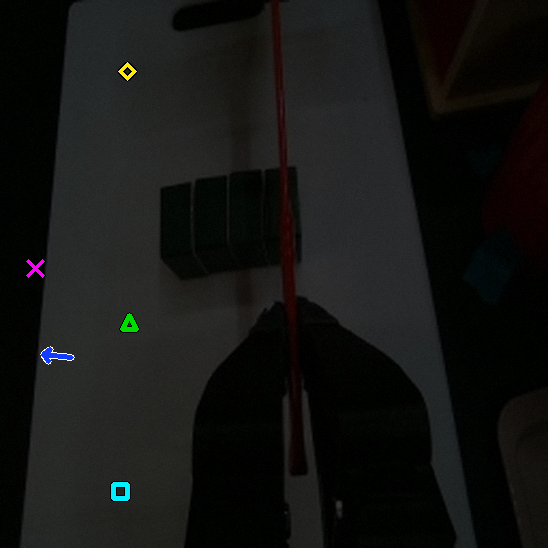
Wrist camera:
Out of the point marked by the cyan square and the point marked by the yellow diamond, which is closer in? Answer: the point marked by the cyan square
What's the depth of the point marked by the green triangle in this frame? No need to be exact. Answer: 231 mm
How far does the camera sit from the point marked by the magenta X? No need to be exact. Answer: 245 mm
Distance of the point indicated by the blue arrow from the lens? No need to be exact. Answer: 231 mm
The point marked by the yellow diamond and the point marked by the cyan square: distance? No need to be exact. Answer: 243 mm
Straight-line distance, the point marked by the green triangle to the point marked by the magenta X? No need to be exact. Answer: 83 mm
